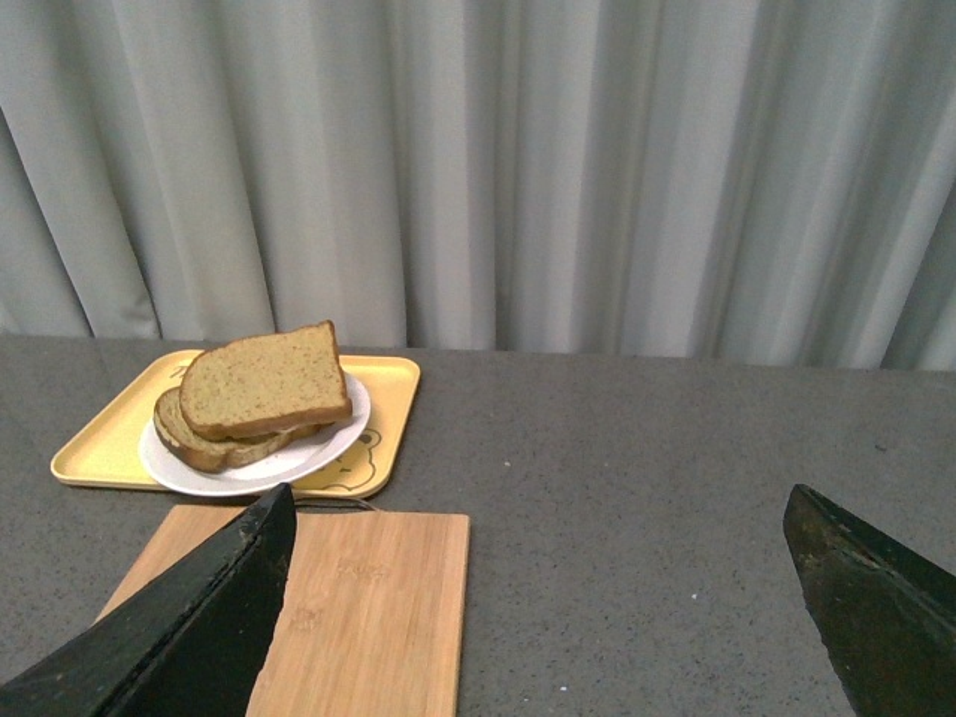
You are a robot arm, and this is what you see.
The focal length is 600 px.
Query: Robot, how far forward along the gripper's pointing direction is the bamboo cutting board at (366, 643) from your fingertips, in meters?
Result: Estimated 0.157 m.
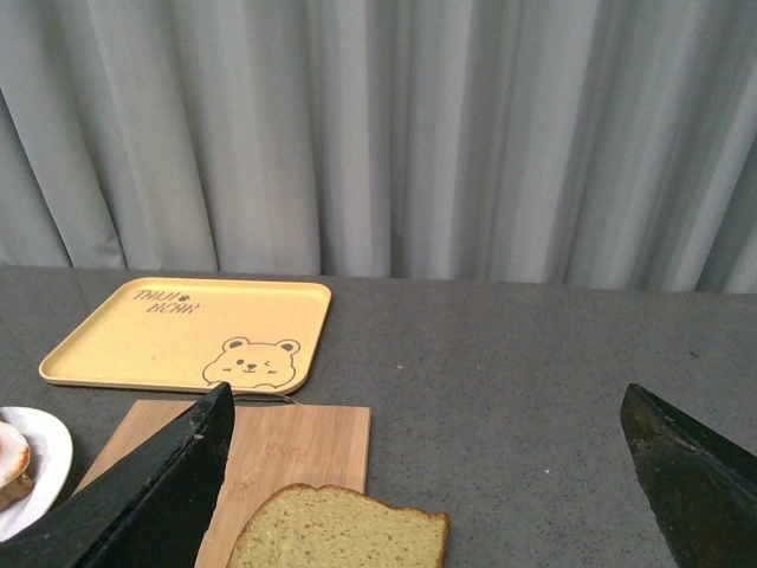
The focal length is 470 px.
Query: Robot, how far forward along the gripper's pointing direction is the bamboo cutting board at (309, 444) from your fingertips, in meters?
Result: Estimated 0.223 m.
